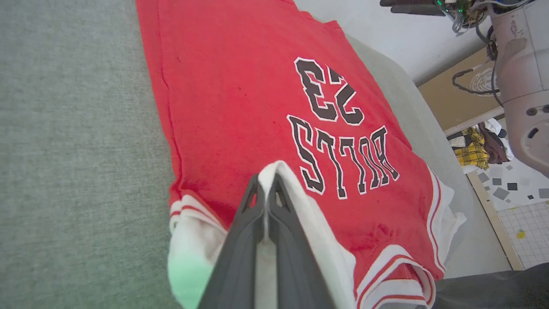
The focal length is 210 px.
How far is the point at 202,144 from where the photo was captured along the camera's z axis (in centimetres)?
13.1

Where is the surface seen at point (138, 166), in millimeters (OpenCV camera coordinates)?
(-71, 10, 112)

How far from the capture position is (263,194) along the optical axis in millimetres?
85

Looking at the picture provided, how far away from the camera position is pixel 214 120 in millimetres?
143

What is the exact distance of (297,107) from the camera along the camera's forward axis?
7.79 inches

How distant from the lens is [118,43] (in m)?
0.134

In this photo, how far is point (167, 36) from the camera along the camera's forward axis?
0.507ft

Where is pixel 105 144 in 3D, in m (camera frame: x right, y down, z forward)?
(-0.086, -0.002, 0.108)

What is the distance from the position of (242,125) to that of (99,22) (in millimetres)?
115

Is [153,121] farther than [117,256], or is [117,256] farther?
[153,121]

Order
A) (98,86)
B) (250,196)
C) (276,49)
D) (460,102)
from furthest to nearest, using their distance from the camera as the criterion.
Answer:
1. (460,102)
2. (276,49)
3. (98,86)
4. (250,196)

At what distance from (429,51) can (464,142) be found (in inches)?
30.81

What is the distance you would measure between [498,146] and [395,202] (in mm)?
1529

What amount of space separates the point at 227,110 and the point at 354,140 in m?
0.148

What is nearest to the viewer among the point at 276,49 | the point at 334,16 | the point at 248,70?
the point at 248,70

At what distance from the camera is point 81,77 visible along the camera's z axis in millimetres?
114

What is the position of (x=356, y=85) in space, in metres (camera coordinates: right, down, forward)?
(0.116, -0.088, 0.293)

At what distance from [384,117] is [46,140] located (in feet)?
1.087

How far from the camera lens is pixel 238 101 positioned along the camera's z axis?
161 millimetres

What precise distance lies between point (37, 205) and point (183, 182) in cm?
6.0

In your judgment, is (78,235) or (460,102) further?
(460,102)

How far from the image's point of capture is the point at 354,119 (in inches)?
9.81

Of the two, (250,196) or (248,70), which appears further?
(248,70)
